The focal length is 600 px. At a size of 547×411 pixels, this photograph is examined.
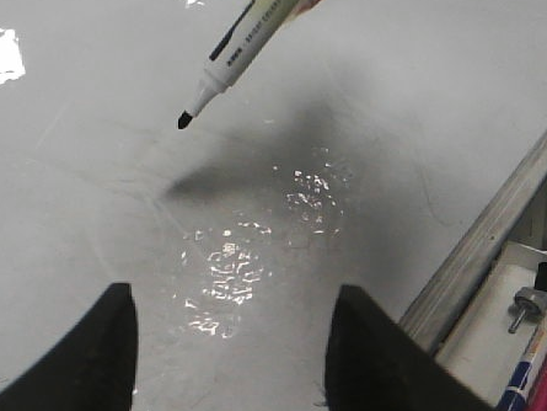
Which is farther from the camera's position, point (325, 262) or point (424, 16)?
point (424, 16)

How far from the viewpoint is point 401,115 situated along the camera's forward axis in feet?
1.264

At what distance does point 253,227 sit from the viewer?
28.8 cm

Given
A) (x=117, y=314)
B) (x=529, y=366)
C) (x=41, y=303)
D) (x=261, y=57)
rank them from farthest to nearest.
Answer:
(x=529, y=366) > (x=261, y=57) > (x=41, y=303) > (x=117, y=314)

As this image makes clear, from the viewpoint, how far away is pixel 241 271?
0.900 ft

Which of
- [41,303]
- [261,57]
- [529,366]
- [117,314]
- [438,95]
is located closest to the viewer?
[117,314]

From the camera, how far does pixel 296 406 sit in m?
0.264

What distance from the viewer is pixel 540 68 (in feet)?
1.682

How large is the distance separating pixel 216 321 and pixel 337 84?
0.172 metres

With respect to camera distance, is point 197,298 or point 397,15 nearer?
point 197,298

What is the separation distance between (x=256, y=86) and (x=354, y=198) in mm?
81

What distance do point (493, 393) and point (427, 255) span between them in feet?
0.659

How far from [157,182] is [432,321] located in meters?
0.157

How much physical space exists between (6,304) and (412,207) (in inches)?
8.94

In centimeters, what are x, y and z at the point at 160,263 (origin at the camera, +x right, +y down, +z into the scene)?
(-4.7, 2.4, 25.3)

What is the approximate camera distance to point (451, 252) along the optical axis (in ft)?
1.174

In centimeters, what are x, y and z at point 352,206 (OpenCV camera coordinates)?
(4.2, 0.0, 32.9)

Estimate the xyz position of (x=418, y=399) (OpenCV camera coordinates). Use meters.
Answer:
(0.018, 0.024, 0.080)

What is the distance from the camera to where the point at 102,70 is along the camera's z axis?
0.272 metres

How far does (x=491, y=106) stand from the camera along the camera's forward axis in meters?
0.448

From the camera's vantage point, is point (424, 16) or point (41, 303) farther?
point (424, 16)

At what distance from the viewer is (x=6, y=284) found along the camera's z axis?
8.48 inches

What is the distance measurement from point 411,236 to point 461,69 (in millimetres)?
166
